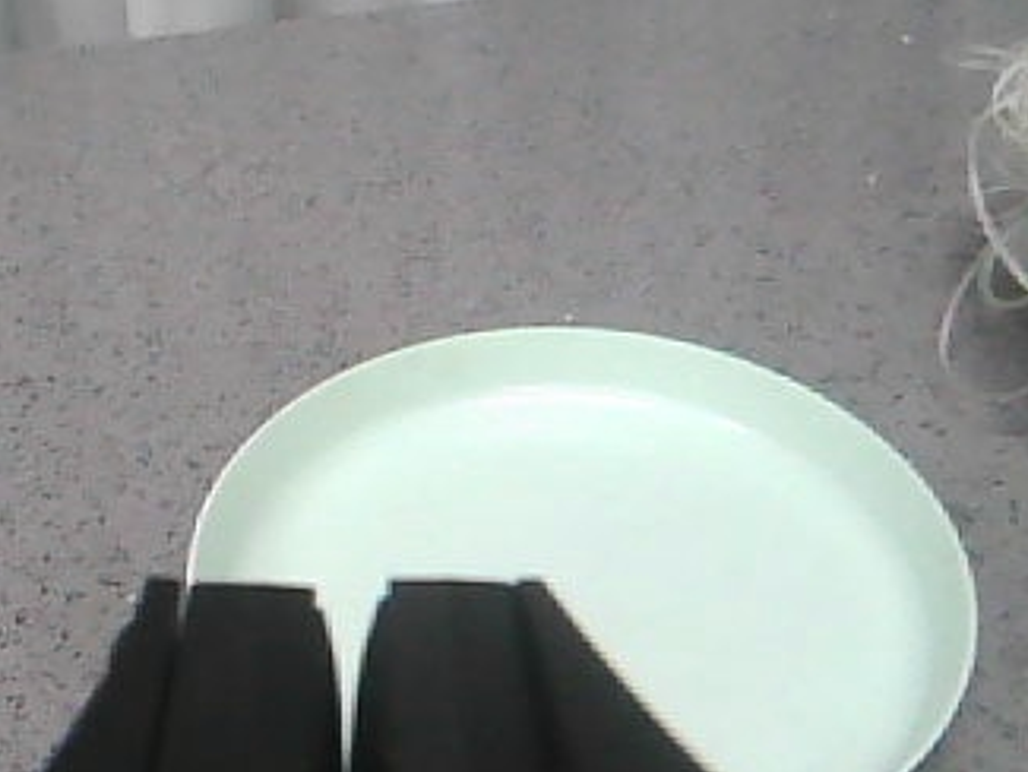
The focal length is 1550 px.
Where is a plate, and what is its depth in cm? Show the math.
Position in the image: (754, 558)
Opposite edges: (236, 453), (971, 654)
Apparent size = sqrt((971 - 236)**2 + (654 - 453)**2) = 762 px
Real size ~ 18.2 cm
Distance from the camera = focal length * real size / apparent size = 1550 * 18.2 / 762 = 37.0 cm
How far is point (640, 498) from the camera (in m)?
0.41
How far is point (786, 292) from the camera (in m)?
0.49
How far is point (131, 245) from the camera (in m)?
0.54
